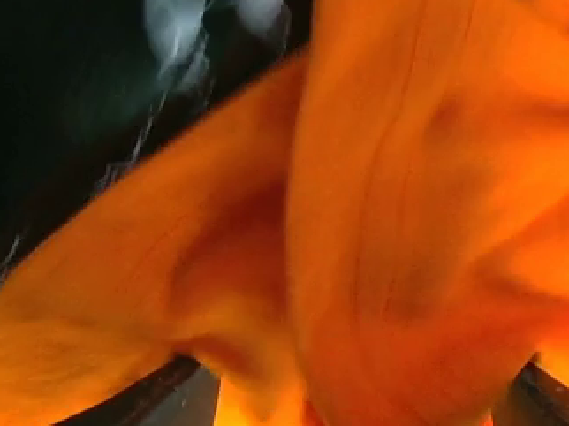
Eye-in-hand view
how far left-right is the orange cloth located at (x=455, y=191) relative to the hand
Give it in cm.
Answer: 1.9 cm to the right
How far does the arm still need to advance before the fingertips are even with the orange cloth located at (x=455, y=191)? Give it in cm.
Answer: 0.5 cm
